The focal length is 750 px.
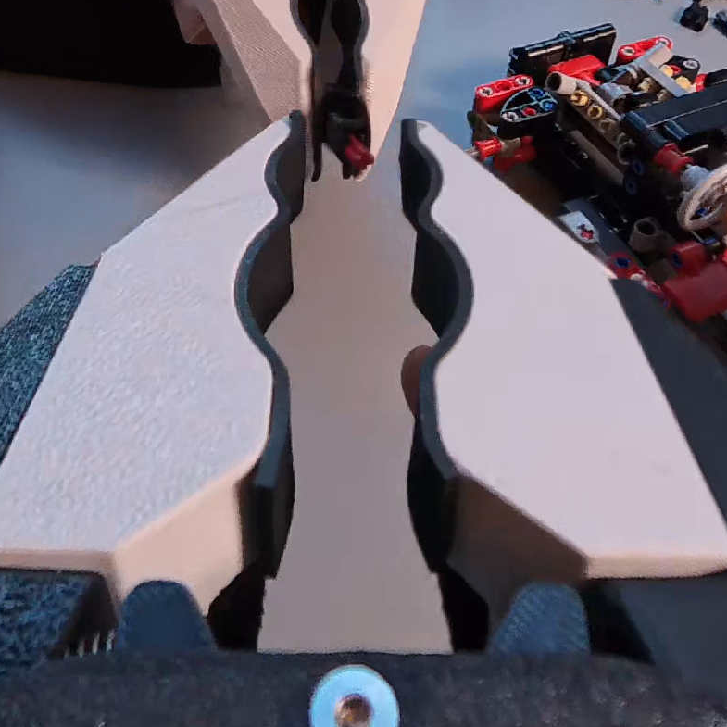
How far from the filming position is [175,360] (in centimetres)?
8.3

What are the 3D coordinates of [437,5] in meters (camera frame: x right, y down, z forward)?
(0.036, -0.174, 0.331)

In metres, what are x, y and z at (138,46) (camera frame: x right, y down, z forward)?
(-0.094, -0.132, 0.287)

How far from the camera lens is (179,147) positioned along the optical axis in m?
0.276

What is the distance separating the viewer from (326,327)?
9.18 inches

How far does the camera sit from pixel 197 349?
3.33 inches

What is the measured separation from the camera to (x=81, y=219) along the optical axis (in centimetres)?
25.5

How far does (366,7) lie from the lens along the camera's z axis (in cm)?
16.5

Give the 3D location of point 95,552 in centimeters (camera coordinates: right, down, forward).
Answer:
(-2.3, 1.5, 6.8)

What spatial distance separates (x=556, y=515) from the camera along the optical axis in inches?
2.81

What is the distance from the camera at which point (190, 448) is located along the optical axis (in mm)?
76

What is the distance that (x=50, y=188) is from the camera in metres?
0.263
